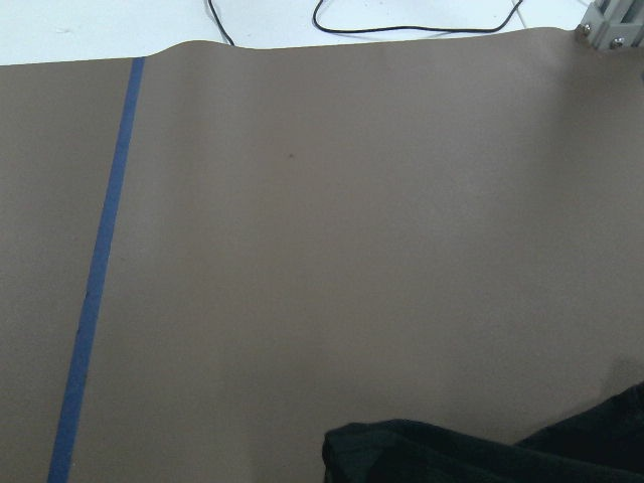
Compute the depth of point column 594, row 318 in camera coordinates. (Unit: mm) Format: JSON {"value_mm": 266}
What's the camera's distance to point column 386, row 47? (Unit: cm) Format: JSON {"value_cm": 38.8}
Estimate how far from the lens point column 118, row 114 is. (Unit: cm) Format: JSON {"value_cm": 35.3}
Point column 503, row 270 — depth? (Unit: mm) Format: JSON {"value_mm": 283}
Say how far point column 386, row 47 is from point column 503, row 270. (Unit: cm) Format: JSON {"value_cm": 21.4}
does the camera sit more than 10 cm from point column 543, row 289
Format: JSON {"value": true}
